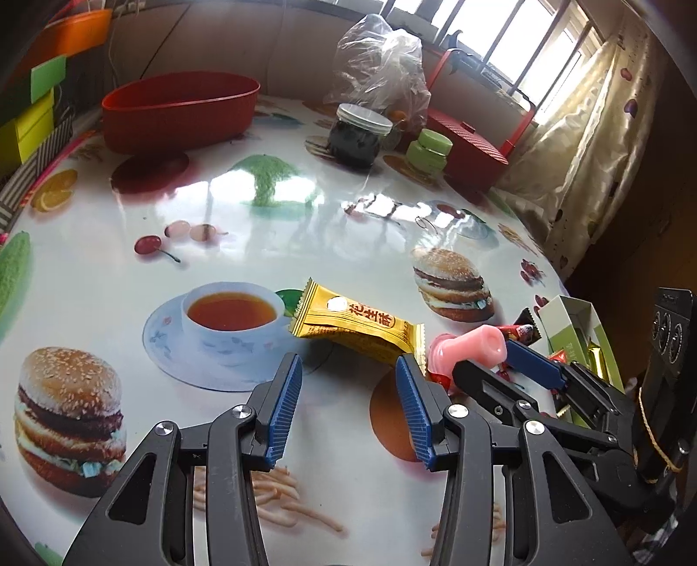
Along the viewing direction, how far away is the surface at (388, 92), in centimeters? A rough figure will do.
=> It's roughly 31 centimeters from the lens.
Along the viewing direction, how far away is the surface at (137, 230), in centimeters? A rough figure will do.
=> It's roughly 14 centimeters from the lens.
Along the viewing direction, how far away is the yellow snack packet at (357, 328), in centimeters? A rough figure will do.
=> It's roughly 14 centimeters from the lens.
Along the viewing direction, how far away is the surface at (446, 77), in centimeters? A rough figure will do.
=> It's roughly 42 centimeters from the lens.
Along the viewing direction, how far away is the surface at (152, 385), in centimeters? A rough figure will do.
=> It's roughly 10 centimeters from the lens.
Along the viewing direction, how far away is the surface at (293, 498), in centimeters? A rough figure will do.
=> It's roughly 10 centimeters from the lens.
